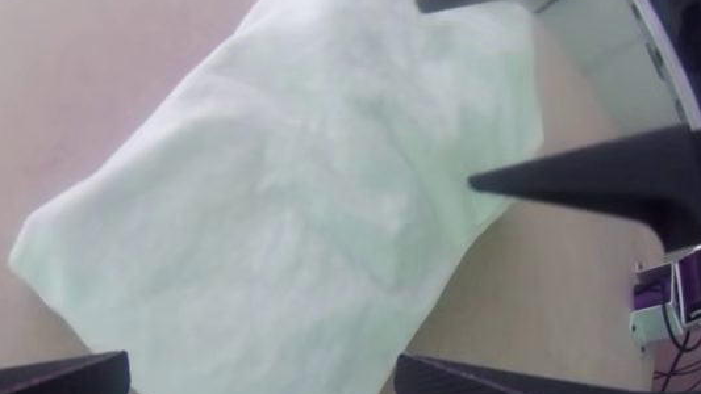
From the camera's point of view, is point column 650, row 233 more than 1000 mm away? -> no
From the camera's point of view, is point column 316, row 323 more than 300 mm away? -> no
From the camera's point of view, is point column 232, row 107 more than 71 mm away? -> yes
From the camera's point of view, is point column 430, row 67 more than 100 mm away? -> yes
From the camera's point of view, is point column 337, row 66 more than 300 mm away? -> no
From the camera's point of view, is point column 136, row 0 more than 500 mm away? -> no
